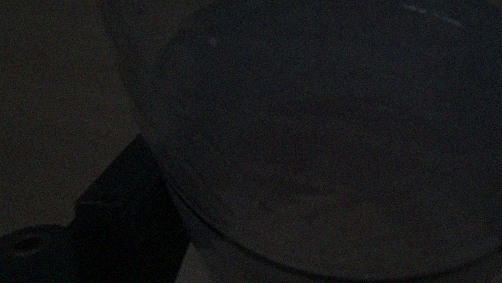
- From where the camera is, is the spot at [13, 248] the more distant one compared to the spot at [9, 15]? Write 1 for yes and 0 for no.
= 0
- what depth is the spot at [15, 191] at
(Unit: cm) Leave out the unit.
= 27.5
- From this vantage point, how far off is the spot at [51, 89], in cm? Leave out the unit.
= 32.9
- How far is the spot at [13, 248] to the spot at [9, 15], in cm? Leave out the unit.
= 38.7
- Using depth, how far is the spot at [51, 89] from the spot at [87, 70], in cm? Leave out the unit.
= 2.7
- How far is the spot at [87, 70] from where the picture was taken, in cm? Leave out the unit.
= 33.8
